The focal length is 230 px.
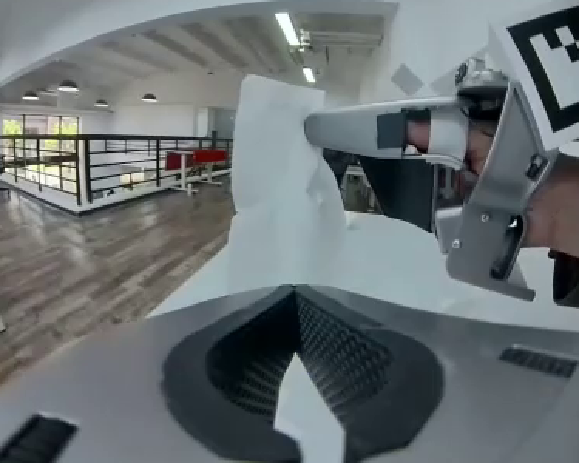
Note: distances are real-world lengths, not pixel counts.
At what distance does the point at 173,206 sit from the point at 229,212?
851 mm

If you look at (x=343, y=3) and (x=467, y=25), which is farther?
(x=343, y=3)

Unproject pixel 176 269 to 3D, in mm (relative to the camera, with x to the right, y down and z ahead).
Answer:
(-916, 337, 1856)

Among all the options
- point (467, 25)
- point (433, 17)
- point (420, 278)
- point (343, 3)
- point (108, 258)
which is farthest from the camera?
point (108, 258)

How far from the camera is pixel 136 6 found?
1.366 meters

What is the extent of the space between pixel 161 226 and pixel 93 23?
8.336 feet

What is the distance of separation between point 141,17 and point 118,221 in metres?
2.250

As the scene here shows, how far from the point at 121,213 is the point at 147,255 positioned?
122.9cm

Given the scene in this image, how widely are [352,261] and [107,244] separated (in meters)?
2.341

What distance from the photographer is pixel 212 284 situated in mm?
452

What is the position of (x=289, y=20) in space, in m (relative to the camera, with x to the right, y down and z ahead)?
(-0.008, -2.910, 2.411)

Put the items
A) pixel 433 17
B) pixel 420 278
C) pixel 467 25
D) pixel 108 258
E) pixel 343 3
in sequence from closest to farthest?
1. pixel 420 278
2. pixel 467 25
3. pixel 433 17
4. pixel 343 3
5. pixel 108 258

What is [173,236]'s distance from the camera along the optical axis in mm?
2352

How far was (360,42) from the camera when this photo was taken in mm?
2769

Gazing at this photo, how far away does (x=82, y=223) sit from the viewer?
2223 millimetres

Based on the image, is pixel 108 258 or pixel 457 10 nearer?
pixel 457 10

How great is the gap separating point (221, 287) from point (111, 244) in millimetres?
2191

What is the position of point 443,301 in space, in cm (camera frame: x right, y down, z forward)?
(29.9, 15.1, 42.0)

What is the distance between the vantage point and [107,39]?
5.443ft

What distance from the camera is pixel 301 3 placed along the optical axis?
122.8cm

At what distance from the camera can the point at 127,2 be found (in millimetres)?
1353

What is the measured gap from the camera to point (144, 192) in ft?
11.334

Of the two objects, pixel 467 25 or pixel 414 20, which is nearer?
pixel 467 25
